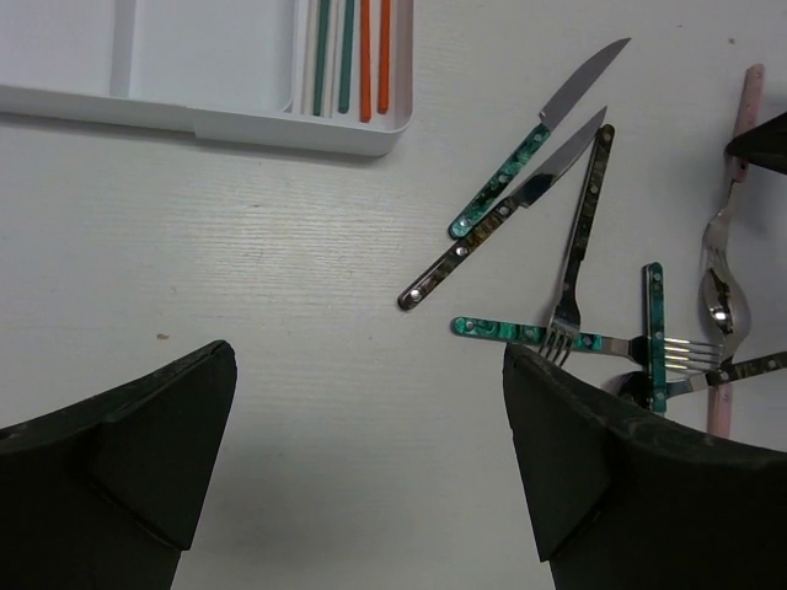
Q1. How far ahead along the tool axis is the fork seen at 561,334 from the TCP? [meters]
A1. 0.119 m

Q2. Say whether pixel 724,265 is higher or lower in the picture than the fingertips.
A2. higher

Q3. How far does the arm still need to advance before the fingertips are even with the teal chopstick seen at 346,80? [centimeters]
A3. 24.5 cm

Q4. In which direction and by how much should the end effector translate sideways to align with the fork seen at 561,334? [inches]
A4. right by 5.2 in

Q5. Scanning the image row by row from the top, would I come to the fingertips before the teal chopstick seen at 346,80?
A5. no

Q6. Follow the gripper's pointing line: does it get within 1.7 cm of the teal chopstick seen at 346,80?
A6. no

